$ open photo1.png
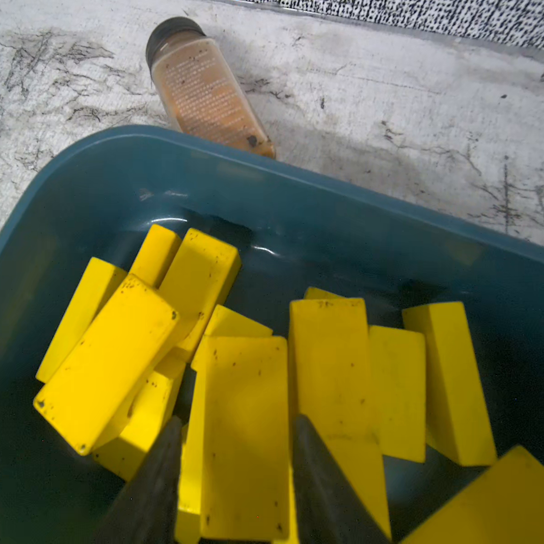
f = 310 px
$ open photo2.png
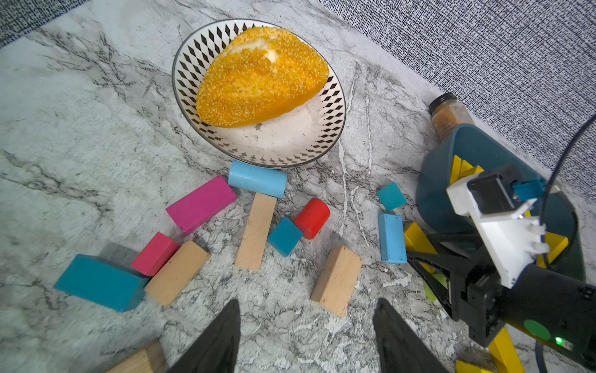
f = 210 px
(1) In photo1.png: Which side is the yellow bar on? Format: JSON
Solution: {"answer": "left"}
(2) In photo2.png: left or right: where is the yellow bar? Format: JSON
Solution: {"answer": "right"}
